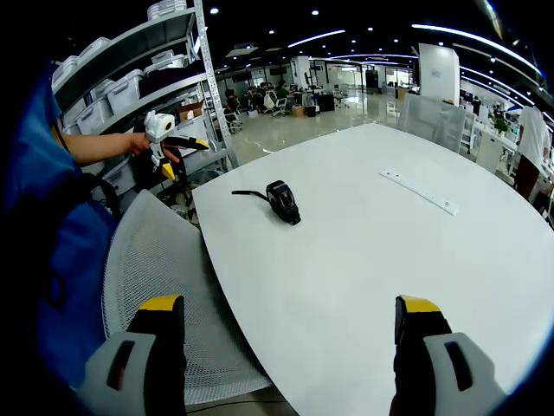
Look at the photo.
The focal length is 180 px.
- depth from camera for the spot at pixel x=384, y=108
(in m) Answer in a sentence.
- Seen from the camera, the spot at pixel x=384, y=108 lies at a depth of 4.23 meters.
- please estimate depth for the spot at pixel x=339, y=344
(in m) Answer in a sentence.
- Measured from the camera, the spot at pixel x=339, y=344 is 0.22 meters away.
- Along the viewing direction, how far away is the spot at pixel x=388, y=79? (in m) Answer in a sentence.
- The spot at pixel x=388, y=79 has a depth from the camera of 4.43 meters.
